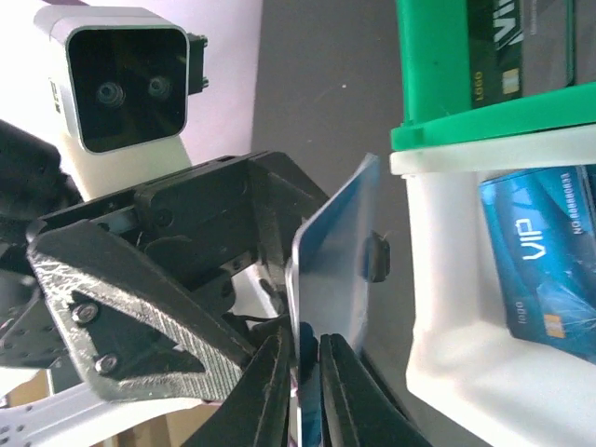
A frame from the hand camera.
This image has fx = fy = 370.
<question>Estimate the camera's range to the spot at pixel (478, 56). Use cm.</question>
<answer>Around 19.7 cm</answer>
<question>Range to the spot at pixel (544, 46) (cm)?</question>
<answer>Around 16.4 cm</answer>
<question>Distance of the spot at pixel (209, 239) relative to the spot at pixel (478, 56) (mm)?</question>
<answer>Around 173 mm</answer>
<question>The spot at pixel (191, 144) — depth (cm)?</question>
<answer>Around 58.8 cm</answer>
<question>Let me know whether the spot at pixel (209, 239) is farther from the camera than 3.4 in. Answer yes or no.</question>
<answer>Yes</answer>
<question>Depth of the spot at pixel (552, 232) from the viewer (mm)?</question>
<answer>Around 169 mm</answer>
